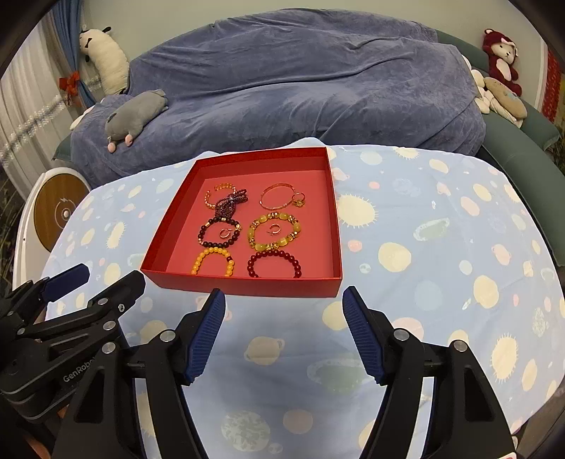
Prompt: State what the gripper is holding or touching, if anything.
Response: The gripper is open and isn't holding anything.

Prompt: Based on this photo, what's the distance between the surface at (x=198, y=250) and the shallow red box seen at (x=170, y=247)? Give it in cm.
Response: 4.8 cm

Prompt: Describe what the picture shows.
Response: A black gripper reaches over a table with a light blue patterned cover, where an open red box holds several bracelets and rings, with a sofa under a gray-blue cover and stuffed toys behind it.

Prompt: What's the length of the vector from the surface at (x=399, y=151) to the surface at (x=251, y=379)? Give it in cm.
Response: 48.4 cm

Prompt: Ranking the blue patterned cloth seen at (x=441, y=247) and the shallow red box seen at (x=170, y=247) by distance from the camera, which comes out farther?
Response: the shallow red box

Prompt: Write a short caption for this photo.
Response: Bracelets in a red tray

